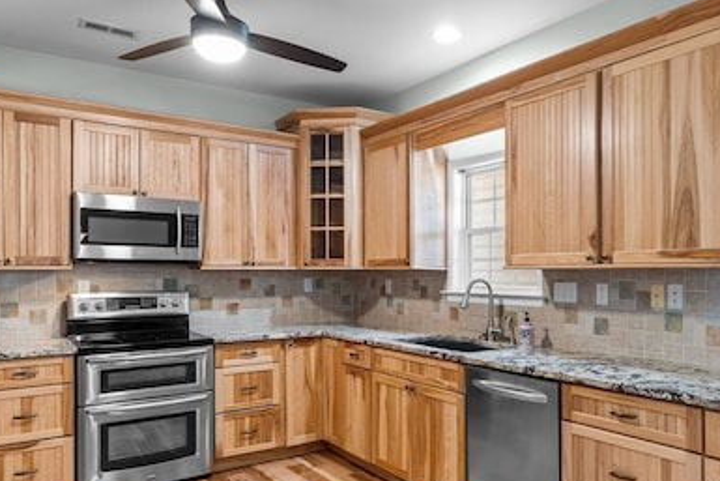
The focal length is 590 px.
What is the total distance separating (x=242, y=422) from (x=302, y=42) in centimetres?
238

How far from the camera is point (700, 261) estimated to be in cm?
215

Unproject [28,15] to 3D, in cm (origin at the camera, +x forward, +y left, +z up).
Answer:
(344, 174, 118)

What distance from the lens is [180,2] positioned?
3201 mm

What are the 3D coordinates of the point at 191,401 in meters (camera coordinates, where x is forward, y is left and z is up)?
(3.67, 1.01, -0.99)

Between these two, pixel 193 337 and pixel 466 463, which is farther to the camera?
pixel 193 337

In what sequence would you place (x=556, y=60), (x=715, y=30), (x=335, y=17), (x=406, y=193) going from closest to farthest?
(x=715, y=30) → (x=556, y=60) → (x=335, y=17) → (x=406, y=193)

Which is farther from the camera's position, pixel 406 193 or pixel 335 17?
pixel 406 193

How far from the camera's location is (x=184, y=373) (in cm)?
367

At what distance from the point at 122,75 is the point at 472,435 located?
10.8 feet

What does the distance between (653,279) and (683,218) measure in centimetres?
49

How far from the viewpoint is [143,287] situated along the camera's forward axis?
414cm

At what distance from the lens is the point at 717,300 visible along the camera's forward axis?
236 centimetres

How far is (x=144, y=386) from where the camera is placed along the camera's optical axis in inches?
140

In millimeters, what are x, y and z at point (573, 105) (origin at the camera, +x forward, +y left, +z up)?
(2721, -1004, 631)

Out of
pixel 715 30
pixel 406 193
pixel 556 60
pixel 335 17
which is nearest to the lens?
pixel 715 30

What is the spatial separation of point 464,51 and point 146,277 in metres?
2.56

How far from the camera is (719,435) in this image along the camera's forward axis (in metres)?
1.76

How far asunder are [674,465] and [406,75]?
3099 millimetres

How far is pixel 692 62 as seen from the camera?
2.22 metres

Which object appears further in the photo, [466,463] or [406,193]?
[406,193]

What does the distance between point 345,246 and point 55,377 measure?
6.35 feet

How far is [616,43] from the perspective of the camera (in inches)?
98.7
